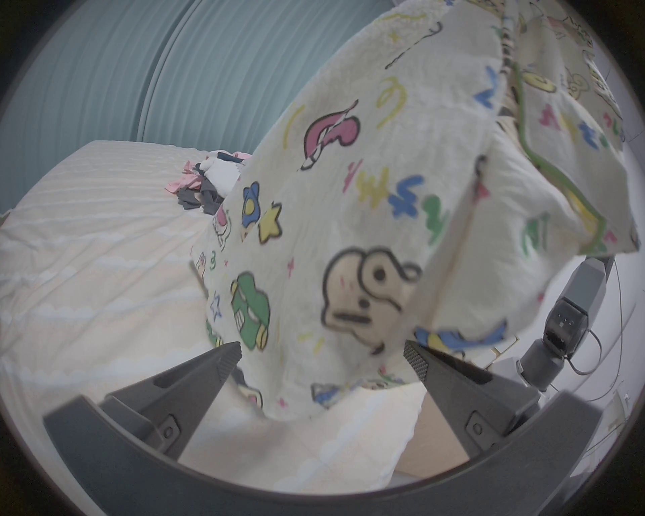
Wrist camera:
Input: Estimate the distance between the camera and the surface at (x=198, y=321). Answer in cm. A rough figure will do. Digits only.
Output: 17
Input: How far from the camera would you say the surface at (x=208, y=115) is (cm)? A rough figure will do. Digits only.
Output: 89
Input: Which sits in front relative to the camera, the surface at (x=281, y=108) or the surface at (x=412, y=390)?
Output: surface at (x=412, y=390)
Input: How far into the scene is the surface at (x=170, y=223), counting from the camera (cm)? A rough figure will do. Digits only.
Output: 26
